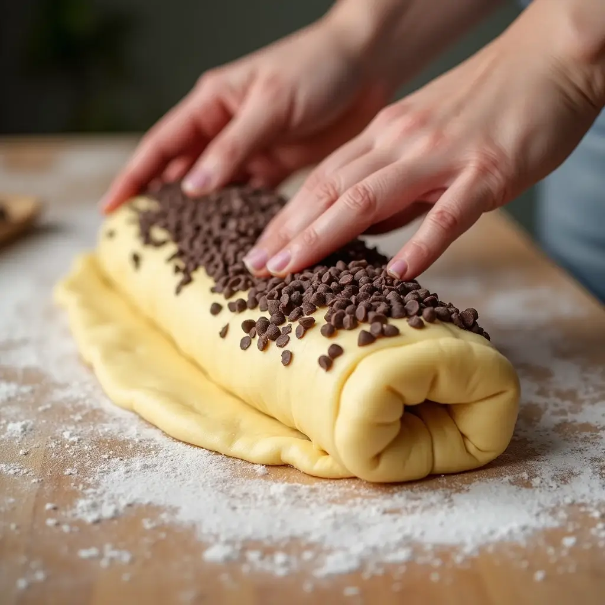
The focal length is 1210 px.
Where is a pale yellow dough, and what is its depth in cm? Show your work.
Location: (273, 394)
Endpoints: (59, 300), (509, 438)
Size in the image = sqrt((509 - 59)**2 + (438 - 300)**2) = 471 px
Real size ~ 24.0 cm
Depth = focal length * real size / size in the image = 1210 * 24.0 / 471 = 61.7 cm
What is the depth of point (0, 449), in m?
0.631
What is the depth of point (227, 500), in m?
0.585
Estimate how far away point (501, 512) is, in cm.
57.4
